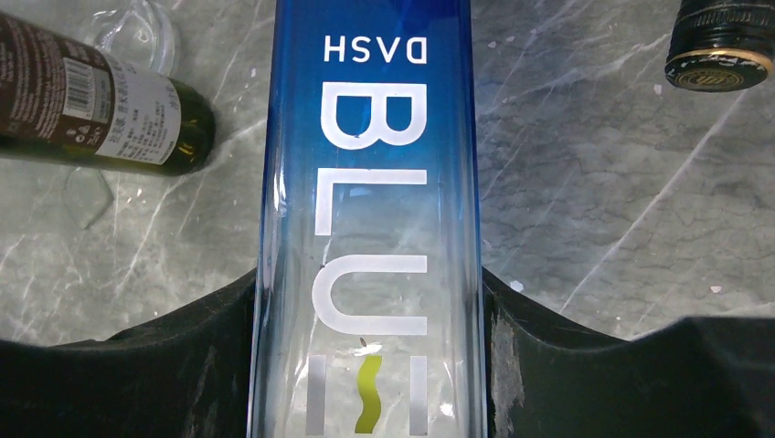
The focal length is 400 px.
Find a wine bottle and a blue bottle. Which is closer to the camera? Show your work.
Wine bottle: at (95, 113), depth ≈ 21.7 cm
Blue bottle: at (369, 351), depth ≈ 9.6 cm
Compare the depths: 9.6 < 21.7
Closer to the camera: blue bottle
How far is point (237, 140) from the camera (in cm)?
29.9
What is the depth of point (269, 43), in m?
0.29
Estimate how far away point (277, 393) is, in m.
0.10
